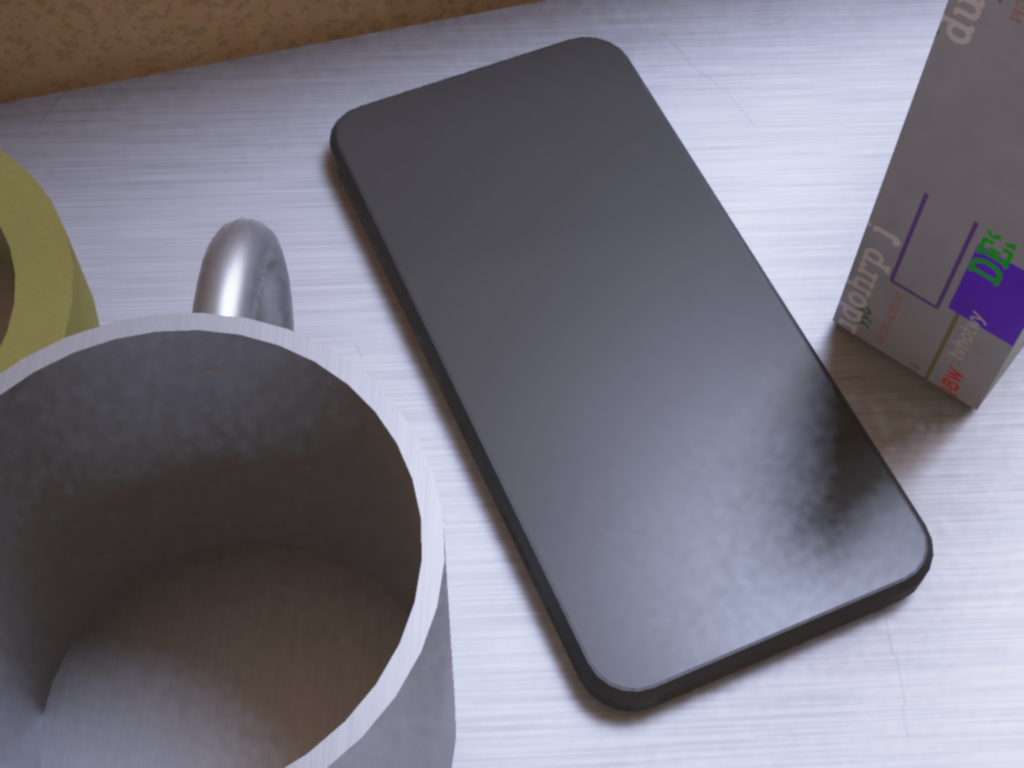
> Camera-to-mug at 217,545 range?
27.9cm.
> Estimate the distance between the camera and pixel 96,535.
25.5cm.
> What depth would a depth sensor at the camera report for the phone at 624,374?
29.5cm.
